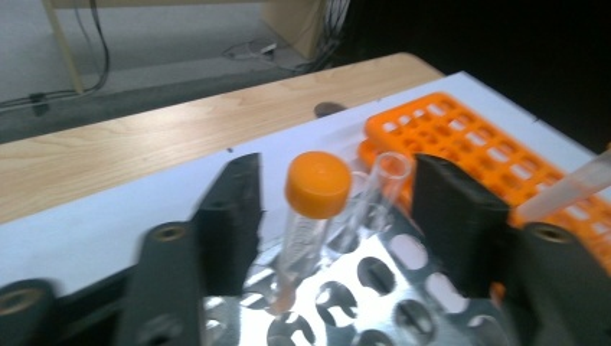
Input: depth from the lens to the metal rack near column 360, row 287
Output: 13.4 centimetres
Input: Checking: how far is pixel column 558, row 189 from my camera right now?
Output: 19.3 centimetres
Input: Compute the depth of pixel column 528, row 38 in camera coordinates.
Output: 91.2 centimetres
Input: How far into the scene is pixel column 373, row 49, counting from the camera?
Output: 134.7 centimetres
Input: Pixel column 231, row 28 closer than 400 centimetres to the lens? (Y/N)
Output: Y
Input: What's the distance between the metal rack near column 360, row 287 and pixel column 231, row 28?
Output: 210.8 centimetres
